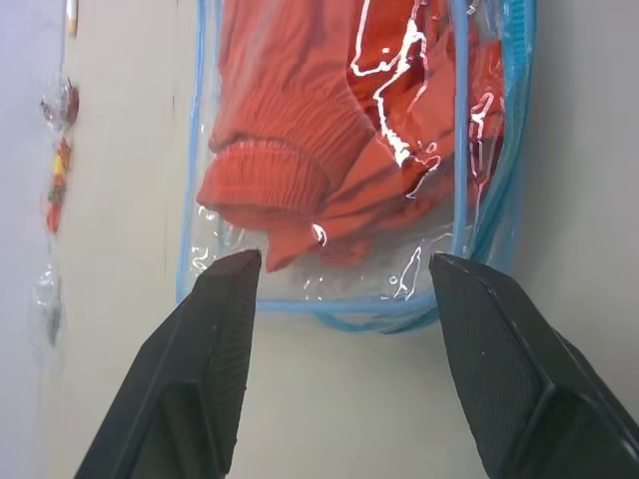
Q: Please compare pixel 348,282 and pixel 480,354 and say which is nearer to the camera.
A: pixel 480,354
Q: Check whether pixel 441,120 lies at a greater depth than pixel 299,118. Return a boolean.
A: false
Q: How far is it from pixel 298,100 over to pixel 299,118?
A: 6 mm
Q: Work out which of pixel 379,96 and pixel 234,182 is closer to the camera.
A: pixel 379,96
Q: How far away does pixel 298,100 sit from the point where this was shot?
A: 140 mm
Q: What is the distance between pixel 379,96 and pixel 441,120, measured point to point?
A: 28 mm
